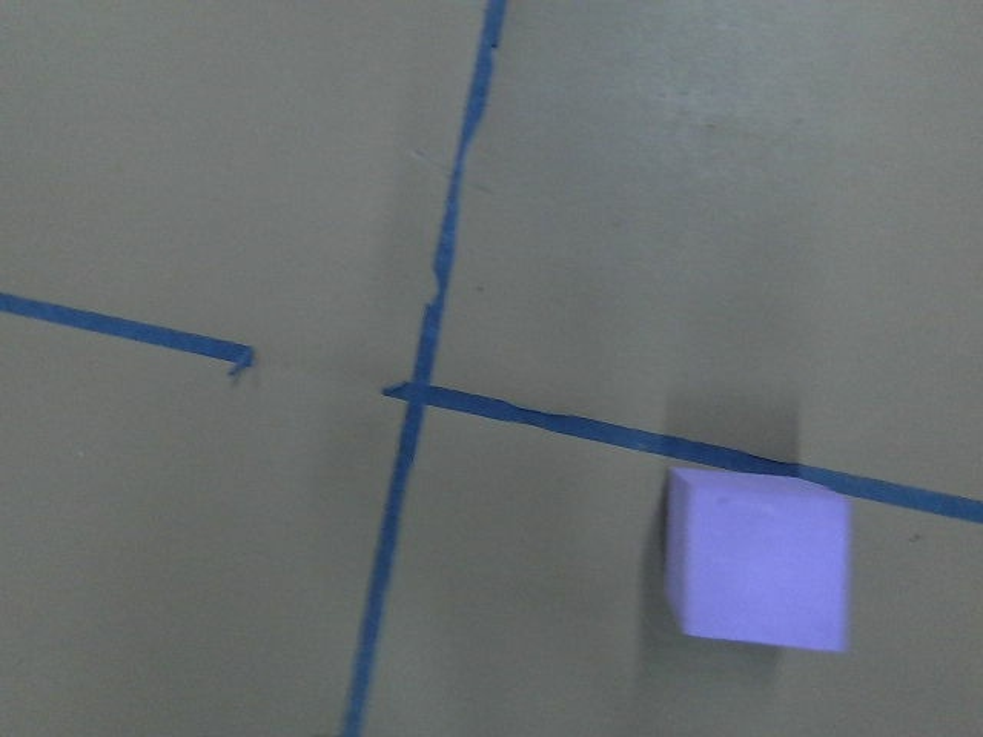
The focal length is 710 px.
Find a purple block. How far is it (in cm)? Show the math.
Pixel: (756, 544)
Opposite edges: (754, 641), (763, 476)
Span in pixels = √((763 − 754)² + (641 − 476)²) = 165 px
True span ≈ 6.4 cm
Distance from the camera = focal length × true span / span in pixels = 710 × 6.4 / 165 = 27.5 cm
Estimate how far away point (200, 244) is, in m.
0.368
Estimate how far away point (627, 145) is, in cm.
34.6
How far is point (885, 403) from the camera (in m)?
0.328
